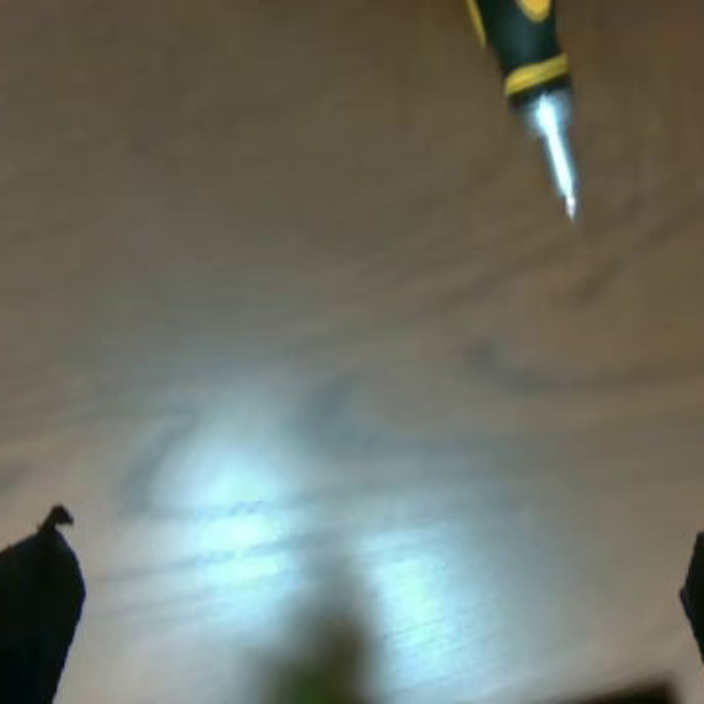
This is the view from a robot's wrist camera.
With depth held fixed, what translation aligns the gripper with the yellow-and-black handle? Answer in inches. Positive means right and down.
(2.0, -3.1)

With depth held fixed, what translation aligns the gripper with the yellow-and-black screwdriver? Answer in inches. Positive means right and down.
(2.3, -2.2)

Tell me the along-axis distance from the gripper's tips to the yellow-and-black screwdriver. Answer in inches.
7.1

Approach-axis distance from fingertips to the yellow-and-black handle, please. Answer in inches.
7.1

